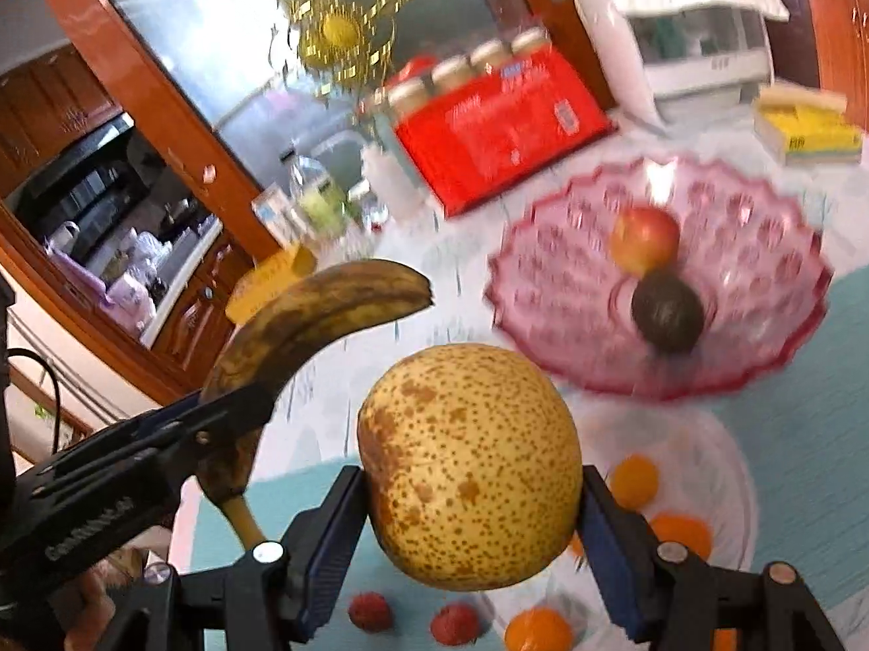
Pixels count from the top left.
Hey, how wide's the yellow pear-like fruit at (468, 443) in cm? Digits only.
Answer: 5.8
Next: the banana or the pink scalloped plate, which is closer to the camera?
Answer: banana
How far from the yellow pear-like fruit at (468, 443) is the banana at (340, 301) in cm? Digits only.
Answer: 8.8
